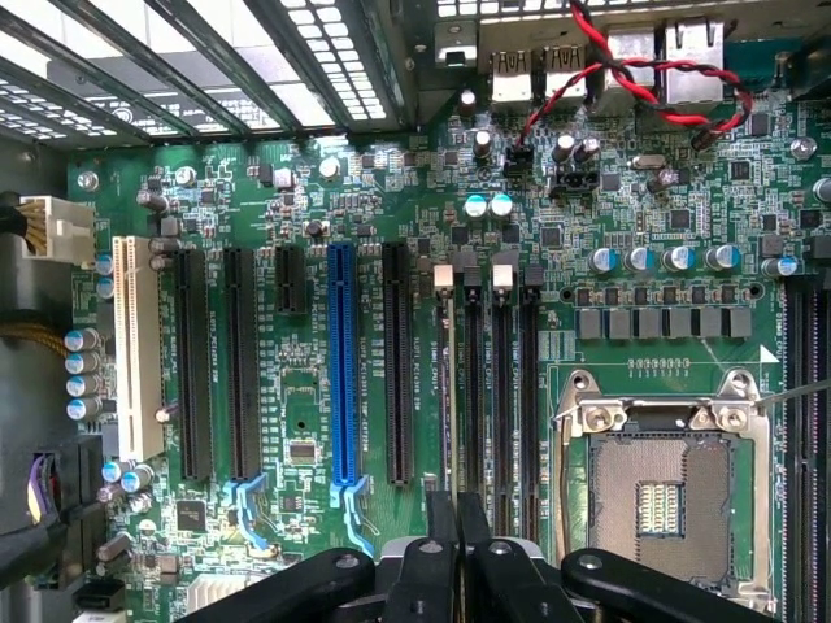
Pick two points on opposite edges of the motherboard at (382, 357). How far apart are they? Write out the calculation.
True span ≈ 27.3 cm
Edge pixels: (84, 360), (806, 354)
Span in pixels = sqrt((806 - 84)^2 + (360 - 354)^2) = 722 px
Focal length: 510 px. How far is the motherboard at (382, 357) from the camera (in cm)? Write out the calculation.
Depth = focal length * true span / span in pixels = 510 * 27.3 / 722 = 19.3 cm
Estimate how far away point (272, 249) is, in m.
0.200
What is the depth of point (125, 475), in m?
0.201
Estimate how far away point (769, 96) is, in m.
0.180
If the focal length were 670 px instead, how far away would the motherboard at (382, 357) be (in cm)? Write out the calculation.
Depth = focal length * true span / span in pixels = 670 * 27.3 / 722 = 25.3 cm
